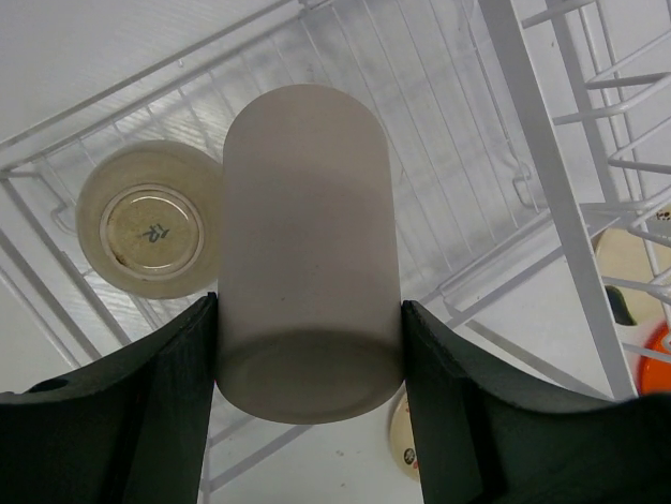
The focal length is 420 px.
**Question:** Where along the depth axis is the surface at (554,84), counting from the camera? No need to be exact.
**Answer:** 44 centimetres

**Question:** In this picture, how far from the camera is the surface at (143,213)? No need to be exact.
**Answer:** 25 centimetres

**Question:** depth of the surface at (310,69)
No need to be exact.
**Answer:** 37 centimetres

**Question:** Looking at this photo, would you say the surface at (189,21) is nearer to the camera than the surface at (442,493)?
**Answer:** Nope

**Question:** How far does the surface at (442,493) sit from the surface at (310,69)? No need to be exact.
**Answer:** 35 centimetres

